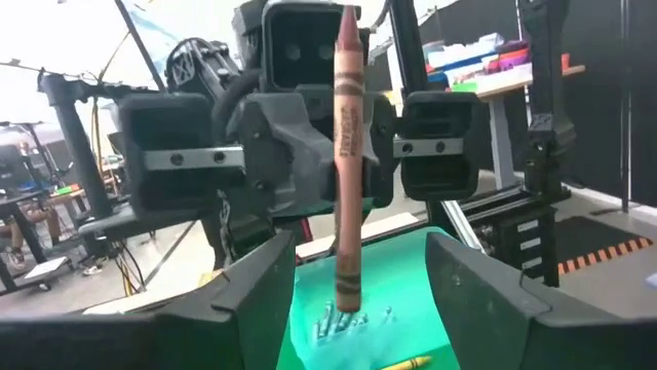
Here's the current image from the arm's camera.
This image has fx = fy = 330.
What two moves in the plane normal to the approach direction would put the TCP in line with the orange crayon near (347, 72)? No need to be exact.
Left: 5 mm, up: 54 mm.
how far forward must the claw go to be level with the orange crayon near (347, 72)
No need to be exact.
13 mm.
